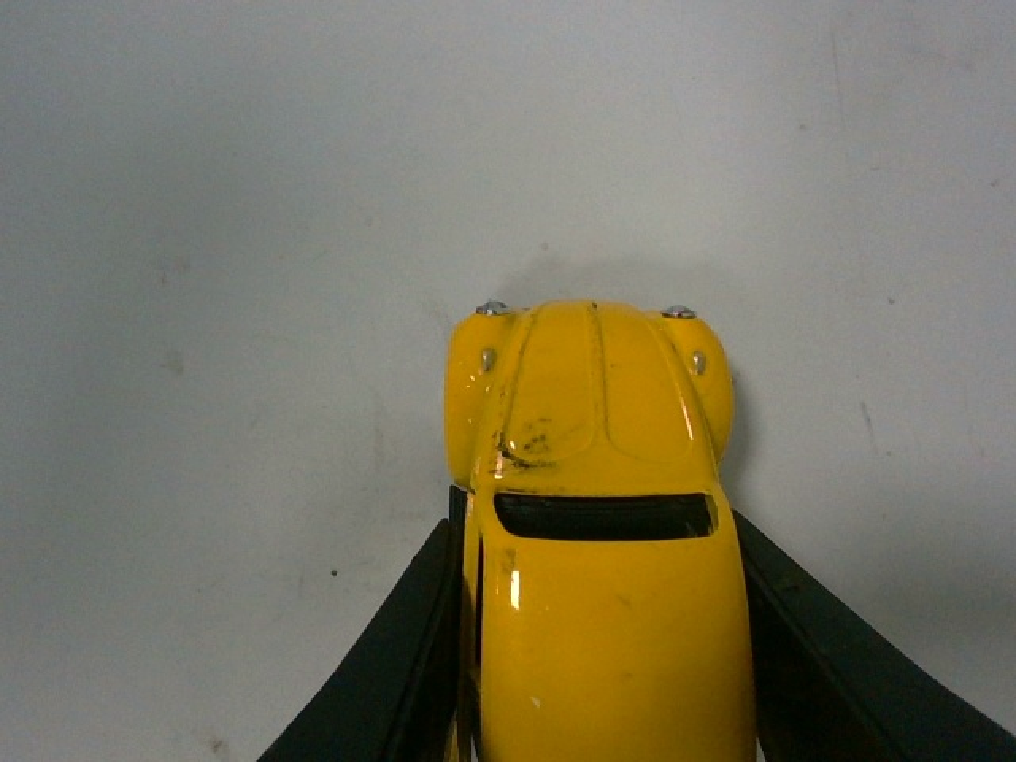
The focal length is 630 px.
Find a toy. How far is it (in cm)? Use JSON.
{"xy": [596, 526], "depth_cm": 8.3}
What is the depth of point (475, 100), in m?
0.136
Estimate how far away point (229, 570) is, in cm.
11.2
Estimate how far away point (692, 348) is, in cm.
10.0
